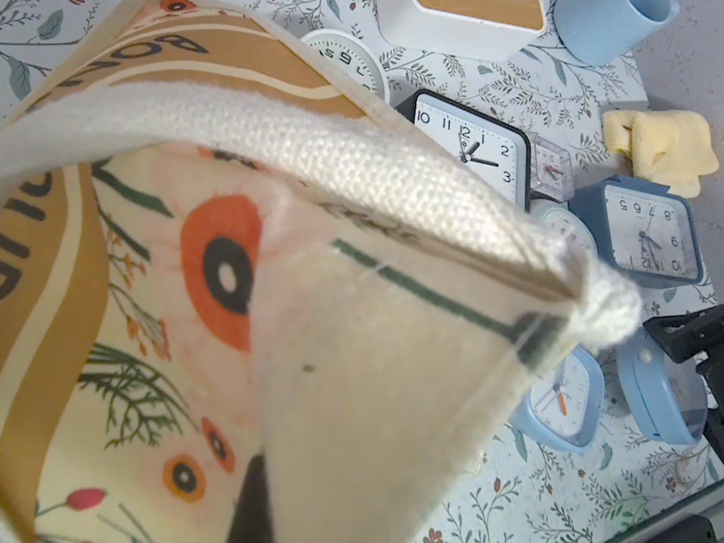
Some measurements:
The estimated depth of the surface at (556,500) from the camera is 52.2 cm.
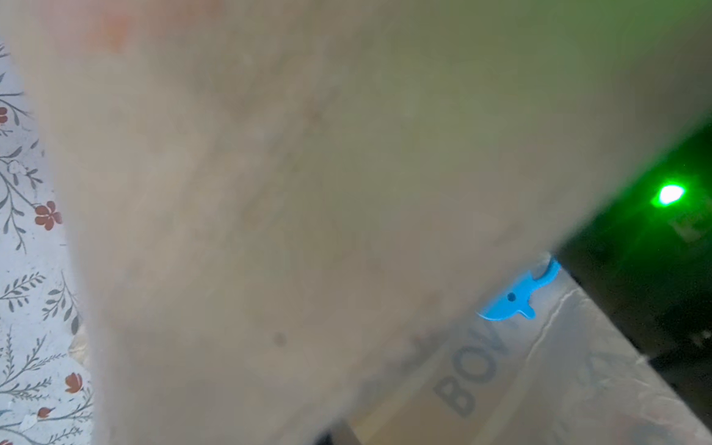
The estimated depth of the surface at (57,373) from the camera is 25.3 cm.
